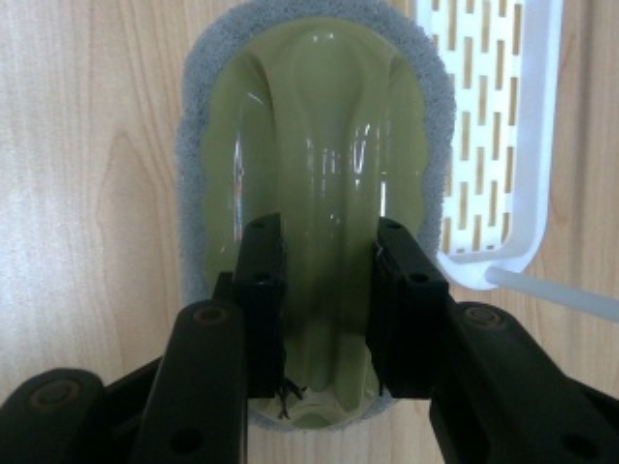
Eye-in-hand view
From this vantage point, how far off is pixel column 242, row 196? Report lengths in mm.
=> 98 mm.
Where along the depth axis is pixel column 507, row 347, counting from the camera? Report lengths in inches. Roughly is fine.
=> 3 in.
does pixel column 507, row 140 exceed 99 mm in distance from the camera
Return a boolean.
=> True
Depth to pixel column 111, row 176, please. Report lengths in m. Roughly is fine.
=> 0.15 m.
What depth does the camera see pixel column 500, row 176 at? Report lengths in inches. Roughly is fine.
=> 8 in.
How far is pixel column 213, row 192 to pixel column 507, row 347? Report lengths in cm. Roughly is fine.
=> 7 cm.
